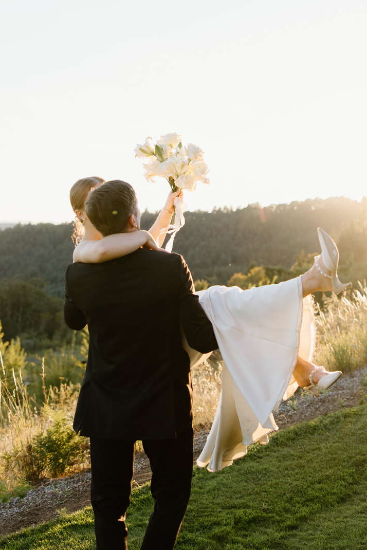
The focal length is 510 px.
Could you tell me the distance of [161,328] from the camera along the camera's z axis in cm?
208

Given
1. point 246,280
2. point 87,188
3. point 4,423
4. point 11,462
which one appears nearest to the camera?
point 87,188

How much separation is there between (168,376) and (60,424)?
3.25 m

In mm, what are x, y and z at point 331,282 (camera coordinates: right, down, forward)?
(623, 35, 2161)

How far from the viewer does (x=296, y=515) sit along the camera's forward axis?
340 cm

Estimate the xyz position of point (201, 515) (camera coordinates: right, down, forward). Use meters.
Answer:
(0.13, 1.72, 3.55)

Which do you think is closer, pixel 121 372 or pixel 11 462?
pixel 121 372

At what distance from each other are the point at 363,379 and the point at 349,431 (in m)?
1.67

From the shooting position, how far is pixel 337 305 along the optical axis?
9.13 metres

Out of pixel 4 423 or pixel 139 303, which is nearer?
pixel 139 303

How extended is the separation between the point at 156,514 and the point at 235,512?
5.17 feet

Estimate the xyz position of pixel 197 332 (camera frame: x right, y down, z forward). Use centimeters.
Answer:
(6, 25, 216)

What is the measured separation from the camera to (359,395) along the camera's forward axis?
5724 mm

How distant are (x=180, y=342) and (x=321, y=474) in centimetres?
244

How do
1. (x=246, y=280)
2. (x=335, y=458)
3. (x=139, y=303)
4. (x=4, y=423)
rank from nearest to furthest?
(x=139, y=303)
(x=335, y=458)
(x=4, y=423)
(x=246, y=280)

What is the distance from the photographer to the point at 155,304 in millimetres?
2031

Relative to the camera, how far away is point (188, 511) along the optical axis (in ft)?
12.0

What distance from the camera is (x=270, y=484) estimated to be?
3.90 meters

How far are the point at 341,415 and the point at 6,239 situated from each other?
213 ft

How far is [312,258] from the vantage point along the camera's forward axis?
82.2 feet

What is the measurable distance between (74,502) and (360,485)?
91.8 inches

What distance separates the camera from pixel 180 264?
204 cm

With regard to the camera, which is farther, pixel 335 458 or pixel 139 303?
pixel 335 458
